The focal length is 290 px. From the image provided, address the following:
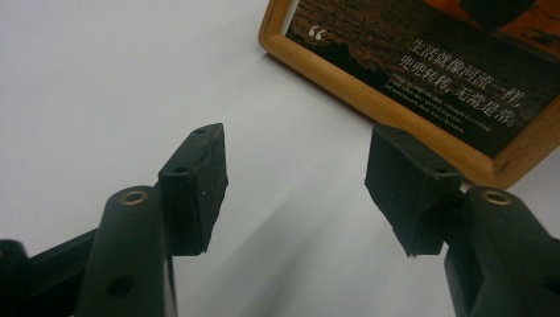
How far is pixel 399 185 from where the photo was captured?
0.084m

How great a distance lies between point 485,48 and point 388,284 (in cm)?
12.3

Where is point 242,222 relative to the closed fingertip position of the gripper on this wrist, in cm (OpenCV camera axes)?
(-2.2, 3.4, 2.6)

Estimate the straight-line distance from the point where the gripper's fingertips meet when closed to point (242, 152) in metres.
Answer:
0.057

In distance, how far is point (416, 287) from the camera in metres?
0.124

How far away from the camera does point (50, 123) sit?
15.6 centimetres

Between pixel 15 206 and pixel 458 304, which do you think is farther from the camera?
pixel 15 206

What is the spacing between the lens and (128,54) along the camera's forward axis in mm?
199

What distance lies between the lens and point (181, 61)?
0.200m

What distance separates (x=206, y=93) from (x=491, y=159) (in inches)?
6.65

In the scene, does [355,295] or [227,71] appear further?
[227,71]

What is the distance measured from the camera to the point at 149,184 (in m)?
0.140

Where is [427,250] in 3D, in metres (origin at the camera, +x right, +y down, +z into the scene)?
(0.041, 0.026, 0.080)

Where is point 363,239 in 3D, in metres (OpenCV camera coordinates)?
(0.039, 0.038, 0.135)

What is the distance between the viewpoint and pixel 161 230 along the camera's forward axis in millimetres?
63

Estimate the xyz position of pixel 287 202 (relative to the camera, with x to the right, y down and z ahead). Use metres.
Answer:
(0.003, 0.022, 0.142)

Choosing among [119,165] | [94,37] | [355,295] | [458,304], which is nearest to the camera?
[458,304]

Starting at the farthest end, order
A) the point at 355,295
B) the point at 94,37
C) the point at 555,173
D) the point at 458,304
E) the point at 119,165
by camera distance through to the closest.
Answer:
the point at 94,37, the point at 555,173, the point at 119,165, the point at 355,295, the point at 458,304

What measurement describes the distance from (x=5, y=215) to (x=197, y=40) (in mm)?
158

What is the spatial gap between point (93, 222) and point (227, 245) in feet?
0.198

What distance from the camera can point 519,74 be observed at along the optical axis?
13.6cm

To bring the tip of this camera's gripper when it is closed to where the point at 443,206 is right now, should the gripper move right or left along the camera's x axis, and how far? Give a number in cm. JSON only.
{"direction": "right", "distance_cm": 3.7}

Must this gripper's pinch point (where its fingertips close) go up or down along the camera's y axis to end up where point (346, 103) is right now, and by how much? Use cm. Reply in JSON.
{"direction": "up", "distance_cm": 3.2}

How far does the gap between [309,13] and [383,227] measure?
135 millimetres

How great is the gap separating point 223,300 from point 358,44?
15.3 centimetres

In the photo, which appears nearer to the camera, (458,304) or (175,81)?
(458,304)

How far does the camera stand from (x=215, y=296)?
11.4 centimetres
